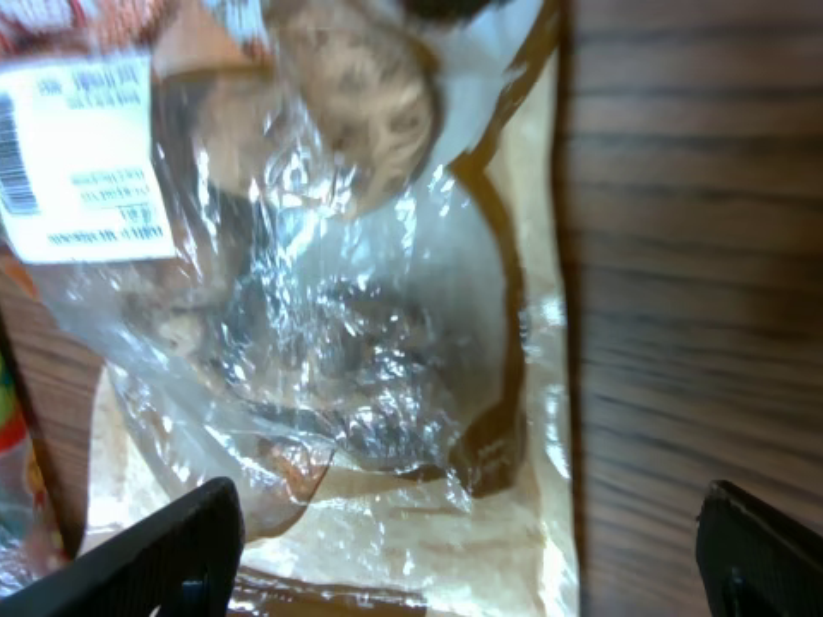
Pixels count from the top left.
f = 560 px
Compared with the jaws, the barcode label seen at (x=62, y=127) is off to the left.
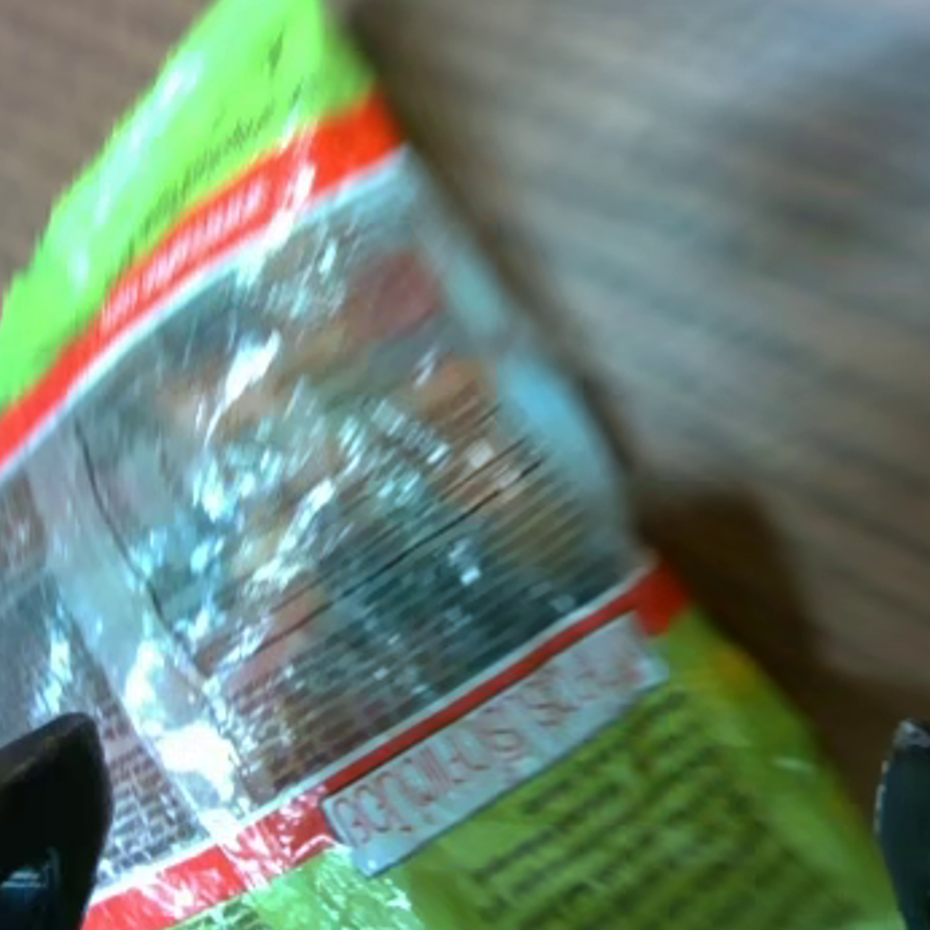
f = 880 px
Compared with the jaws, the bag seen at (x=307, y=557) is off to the left.
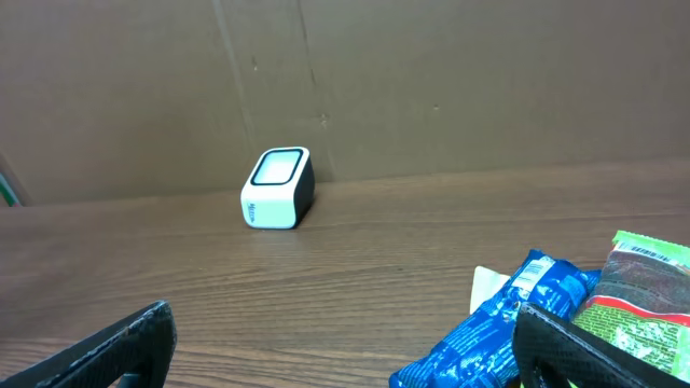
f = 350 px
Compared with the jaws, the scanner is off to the left.
